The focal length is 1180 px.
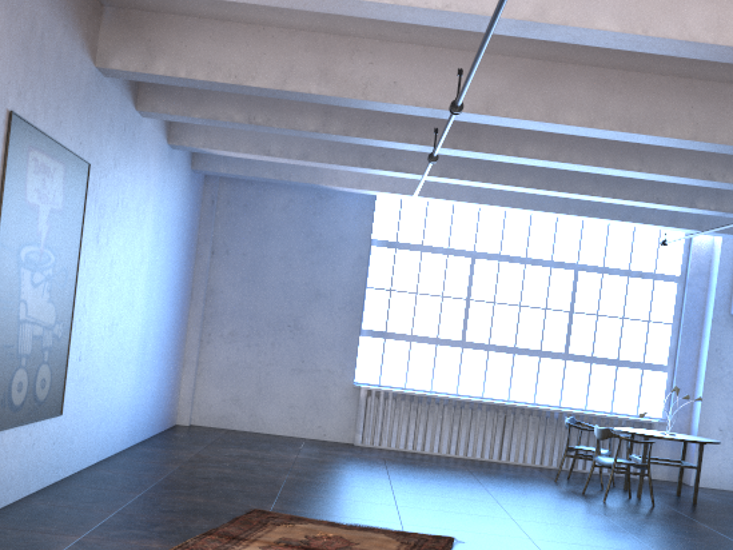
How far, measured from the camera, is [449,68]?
32.5 ft

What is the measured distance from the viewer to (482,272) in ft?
56.9

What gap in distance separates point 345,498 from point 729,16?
5844mm

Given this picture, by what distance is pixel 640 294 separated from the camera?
1735 centimetres

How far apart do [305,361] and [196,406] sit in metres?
1.70

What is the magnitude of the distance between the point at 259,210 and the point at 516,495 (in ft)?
20.8

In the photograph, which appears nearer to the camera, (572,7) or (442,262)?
(572,7)

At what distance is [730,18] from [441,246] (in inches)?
409

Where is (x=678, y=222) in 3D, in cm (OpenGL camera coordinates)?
(411, 69, -1567)

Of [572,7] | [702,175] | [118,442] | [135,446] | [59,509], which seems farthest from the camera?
[135,446]

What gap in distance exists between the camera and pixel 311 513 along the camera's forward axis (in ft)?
32.3

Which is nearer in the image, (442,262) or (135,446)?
(135,446)

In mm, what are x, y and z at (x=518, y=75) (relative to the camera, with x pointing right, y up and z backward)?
(1252, 1635, -9913)

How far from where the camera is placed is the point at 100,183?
10.5 metres

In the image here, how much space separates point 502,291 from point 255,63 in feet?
27.0

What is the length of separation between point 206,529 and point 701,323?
10676 mm

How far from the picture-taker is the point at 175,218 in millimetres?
14779

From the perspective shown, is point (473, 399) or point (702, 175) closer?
point (702, 175)

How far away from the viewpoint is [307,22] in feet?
31.6

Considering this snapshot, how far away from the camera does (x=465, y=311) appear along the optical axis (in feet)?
56.7

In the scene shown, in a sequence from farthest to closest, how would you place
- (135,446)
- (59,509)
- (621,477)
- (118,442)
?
(621,477) > (135,446) > (118,442) > (59,509)

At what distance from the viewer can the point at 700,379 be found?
16954 millimetres

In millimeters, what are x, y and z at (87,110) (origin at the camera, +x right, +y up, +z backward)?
(-2269, 1330, -9761)
